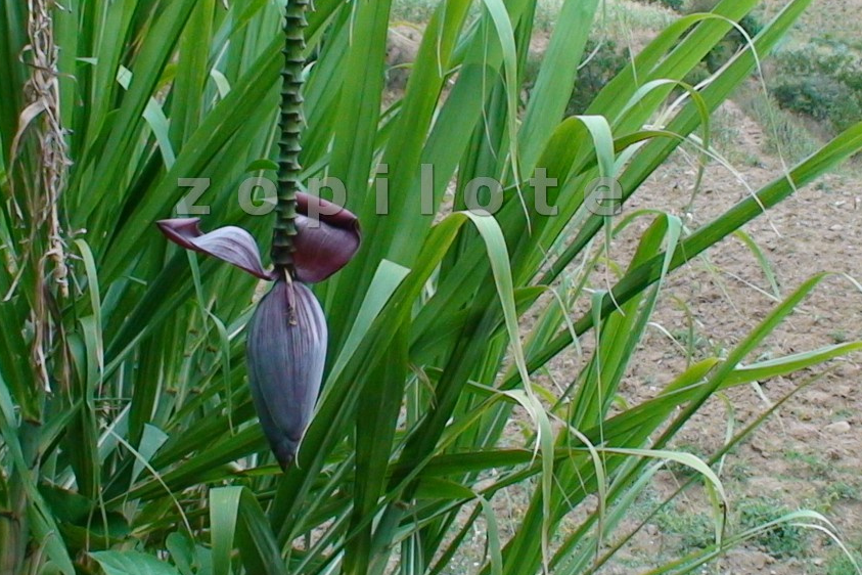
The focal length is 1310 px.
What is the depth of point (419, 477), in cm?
176.3
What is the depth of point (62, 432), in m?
1.827
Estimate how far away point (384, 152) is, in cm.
180.9
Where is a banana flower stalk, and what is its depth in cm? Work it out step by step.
Pixel: (283, 311)
Opposite edges: (289, 465), (296, 196)
Size in the image = sqrt((296 - 289)^2 + (465 - 196)^2) = 269 px
Actual size ≈ 30.0 cm
Distance from the camera = focal length * actual size / size in the image = 1310 * 30.0 / 269 = 146.1 cm
